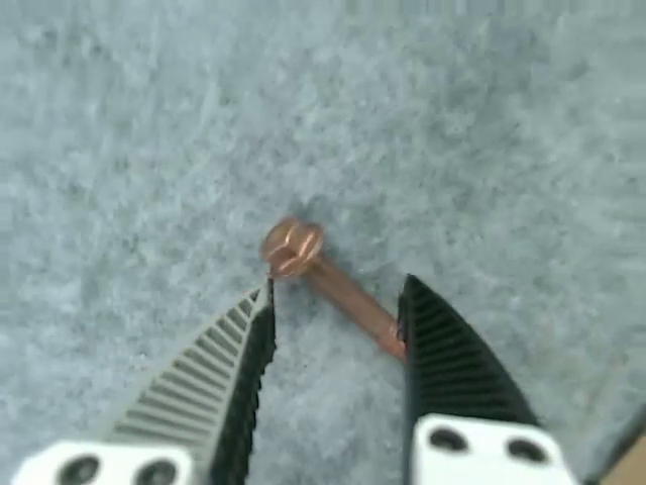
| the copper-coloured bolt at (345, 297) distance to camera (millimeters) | 142 |
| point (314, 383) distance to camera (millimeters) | 157 |
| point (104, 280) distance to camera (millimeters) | 140 |
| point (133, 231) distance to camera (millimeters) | 136 |
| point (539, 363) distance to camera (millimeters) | 169 |
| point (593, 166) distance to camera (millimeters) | 147 |
